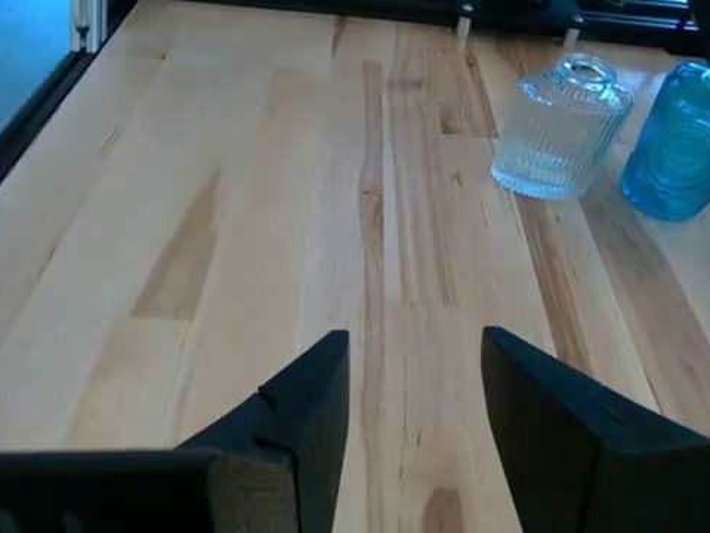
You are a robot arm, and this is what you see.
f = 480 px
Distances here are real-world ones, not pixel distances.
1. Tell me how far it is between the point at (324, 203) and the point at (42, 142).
19.0 cm
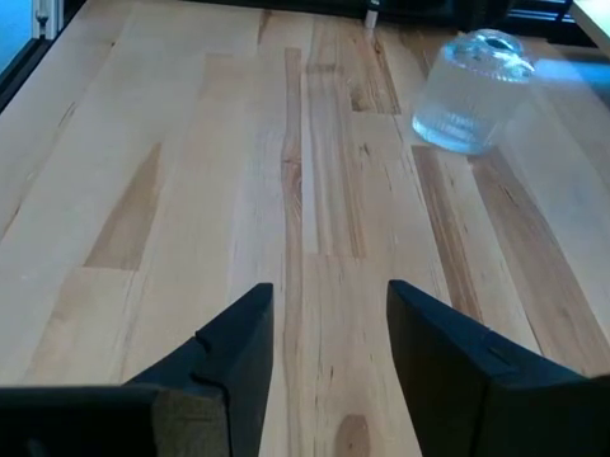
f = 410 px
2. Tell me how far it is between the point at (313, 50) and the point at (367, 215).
22.0 cm
